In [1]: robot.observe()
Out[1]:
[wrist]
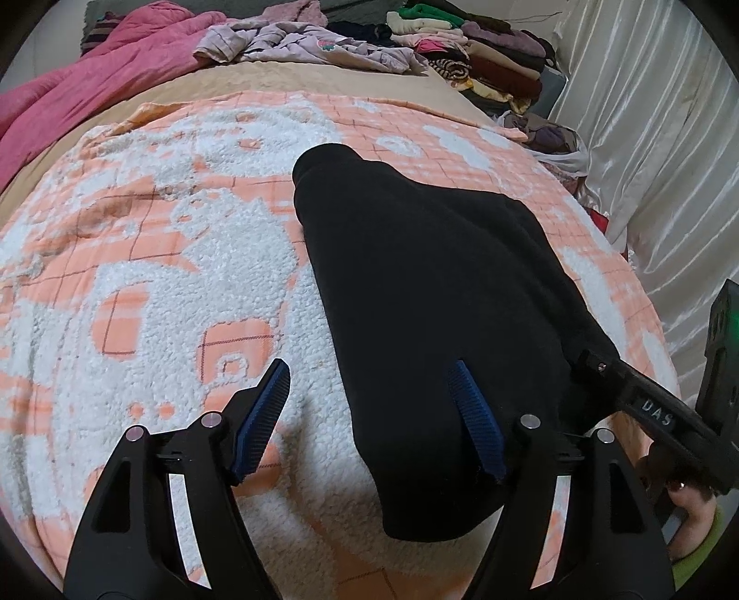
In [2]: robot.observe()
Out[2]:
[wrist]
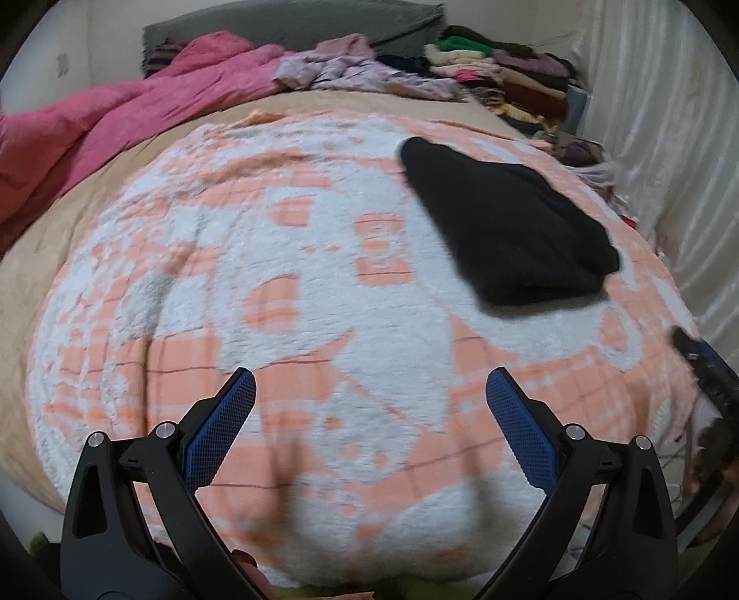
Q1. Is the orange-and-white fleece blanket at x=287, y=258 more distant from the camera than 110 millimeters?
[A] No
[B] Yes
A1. B

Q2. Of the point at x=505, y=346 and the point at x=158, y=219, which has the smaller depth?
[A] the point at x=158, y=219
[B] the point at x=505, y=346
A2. B

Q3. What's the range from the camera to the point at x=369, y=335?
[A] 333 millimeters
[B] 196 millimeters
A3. B

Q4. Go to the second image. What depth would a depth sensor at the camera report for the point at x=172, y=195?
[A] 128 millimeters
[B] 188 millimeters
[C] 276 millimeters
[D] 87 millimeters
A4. C

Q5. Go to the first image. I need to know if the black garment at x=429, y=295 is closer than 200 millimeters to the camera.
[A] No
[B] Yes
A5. B

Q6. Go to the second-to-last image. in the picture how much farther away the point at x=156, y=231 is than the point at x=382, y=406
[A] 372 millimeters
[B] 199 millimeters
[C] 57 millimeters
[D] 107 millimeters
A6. C

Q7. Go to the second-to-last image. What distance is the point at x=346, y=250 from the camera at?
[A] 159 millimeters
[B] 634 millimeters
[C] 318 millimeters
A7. A

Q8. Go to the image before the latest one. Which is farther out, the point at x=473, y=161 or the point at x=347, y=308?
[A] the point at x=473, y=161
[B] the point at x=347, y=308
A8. A

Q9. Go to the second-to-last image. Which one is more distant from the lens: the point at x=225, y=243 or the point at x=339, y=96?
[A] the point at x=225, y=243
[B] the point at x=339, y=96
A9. B

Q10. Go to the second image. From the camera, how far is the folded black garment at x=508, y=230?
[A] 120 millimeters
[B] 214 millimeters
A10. B

